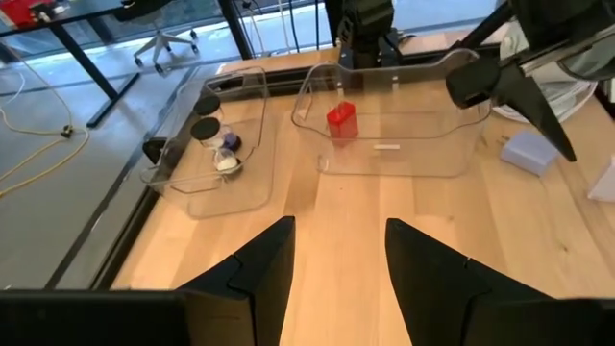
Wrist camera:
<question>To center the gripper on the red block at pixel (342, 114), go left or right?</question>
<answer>right</answer>
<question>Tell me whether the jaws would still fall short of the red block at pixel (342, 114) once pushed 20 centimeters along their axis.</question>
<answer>yes</answer>
